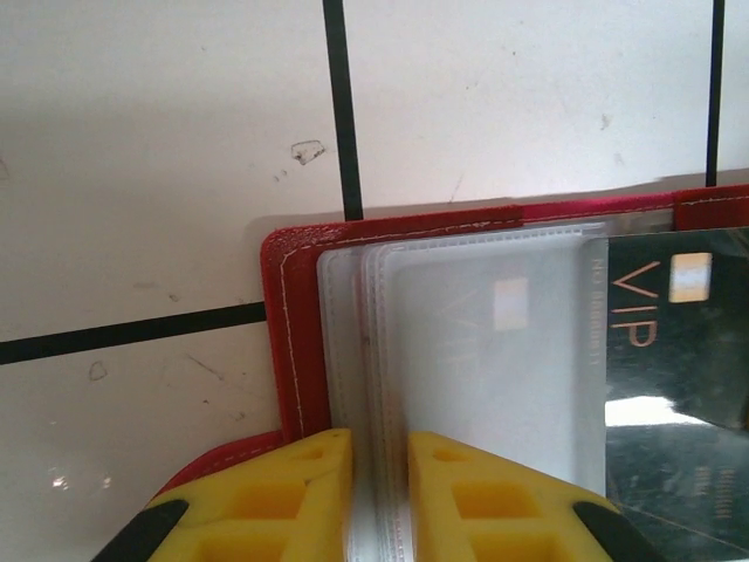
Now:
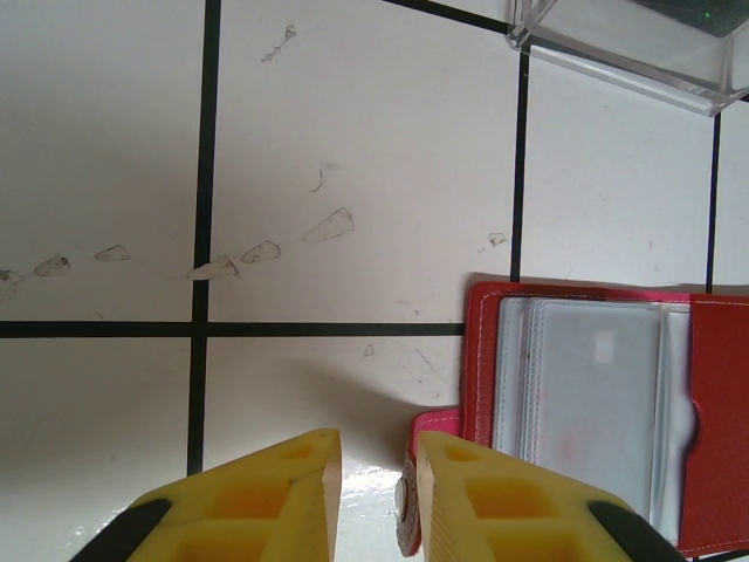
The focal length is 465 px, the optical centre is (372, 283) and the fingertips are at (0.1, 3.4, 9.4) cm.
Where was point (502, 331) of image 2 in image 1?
[325, 307]
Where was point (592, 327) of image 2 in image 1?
[483, 276]
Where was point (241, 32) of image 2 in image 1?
out of view
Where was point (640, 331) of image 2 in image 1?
[575, 269]
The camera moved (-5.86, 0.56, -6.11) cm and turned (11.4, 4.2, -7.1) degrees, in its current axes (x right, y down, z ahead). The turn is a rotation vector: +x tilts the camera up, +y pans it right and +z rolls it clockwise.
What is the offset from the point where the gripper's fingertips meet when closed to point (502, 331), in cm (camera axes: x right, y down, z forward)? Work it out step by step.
Match in image 1: (325, 307)
Lens distortion: small
With the camera's turn undone = (325, 307) rotated by (-11.4, -4.2, 7.1) degrees = (280, 394)
Parallax in x = 280 - 502 = -222 px
Pixels from centre = 280 - 372 = -92 px
Depth = (focal length · move right - pixels from centre · move ahead) / parallax = (465 · (-5.86) - (-92) · (-6.11)) / (-222) = (-2724.9 - 562.12) / (-222) = -3287.02 / (-222) = 14.8 cm
Right of the camera = (x - centre x) · depth / focal length = (502 - 372) · 14.8 / 465 = 4.1 cm
Down from the camera = (y - centre y) · depth / focal length = (331 - 283) · 14.8 / 465 = 1.5 cm
Offset = (right, down, depth) - fingertips = (4.1, 1.5, 14.8) - (0.1, 3.4, 9.4) = (4.0, -1.9, 5.4) cm
If I closed now, would that point be between the fingertips? no
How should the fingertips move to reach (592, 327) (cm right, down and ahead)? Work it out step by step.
Match in image 1: (483, 276)
Lens distortion: small
With the camera's turn undone = (483, 276) rotated by (-11.4, -4.2, 7.1) degrees = (444, 381)
Parallax in x = 444 - 592 = -148 px
Pixels from centre = 444 - 372 = 72 px
Depth = (focal length · move right - pixels from centre · move ahead) / parallax = (465 · (-5.86) - 72 · (-6.11)) / (-148) = (-2724.9 - (-439.92)) / (-148) = -2284.98 / (-148) = 15.4 cm
Right of the camera = (x - centre x) · depth / focal length = (592 - 372) · 15.4 / 465 = 7.3 cm
Down from the camera = (y - centre y) · depth / focal length = (327 - 283) · 15.4 / 465 = 1.5 cm
Offset = (right, down, depth) - fingertips = (7.3, 1.5, 15.4) - (0.1, 3.4, 9.4) = (7.2, -1.9, 6.0) cm
If I closed now, would that point be between the fingertips? no
